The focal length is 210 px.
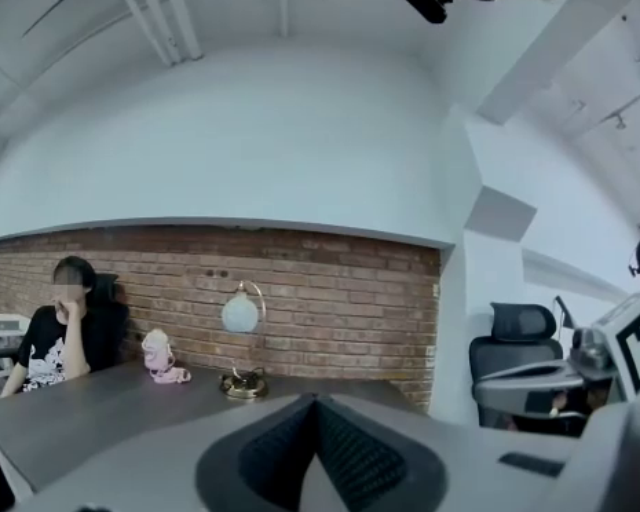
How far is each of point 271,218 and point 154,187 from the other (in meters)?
0.646

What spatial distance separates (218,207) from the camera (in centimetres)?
85.5

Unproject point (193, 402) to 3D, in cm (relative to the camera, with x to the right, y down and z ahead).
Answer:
(-38.2, 42.2, 46.1)

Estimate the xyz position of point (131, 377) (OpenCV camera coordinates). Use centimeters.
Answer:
(-69.1, 41.0, 50.8)

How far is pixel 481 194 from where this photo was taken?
2.488 feet

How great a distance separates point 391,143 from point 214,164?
34.30 inches

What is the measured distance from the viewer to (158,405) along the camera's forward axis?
39.5 centimetres

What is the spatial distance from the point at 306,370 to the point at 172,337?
665 mm

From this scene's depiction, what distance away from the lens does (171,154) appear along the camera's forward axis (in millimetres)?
923

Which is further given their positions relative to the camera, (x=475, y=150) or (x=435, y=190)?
(x=435, y=190)

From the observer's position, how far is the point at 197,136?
3.139ft

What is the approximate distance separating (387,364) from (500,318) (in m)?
0.524

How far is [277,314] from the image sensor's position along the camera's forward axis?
885 mm

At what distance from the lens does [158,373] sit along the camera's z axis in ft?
1.919

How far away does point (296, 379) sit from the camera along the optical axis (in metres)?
0.778

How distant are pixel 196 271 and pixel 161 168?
576 mm

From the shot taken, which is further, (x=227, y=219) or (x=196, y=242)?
(x=196, y=242)

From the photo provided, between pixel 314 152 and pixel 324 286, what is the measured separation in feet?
2.075

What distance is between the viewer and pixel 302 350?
0.849 meters

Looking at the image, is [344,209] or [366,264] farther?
[366,264]

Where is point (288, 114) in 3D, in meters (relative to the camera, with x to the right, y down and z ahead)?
(-0.160, -0.746, 1.013)
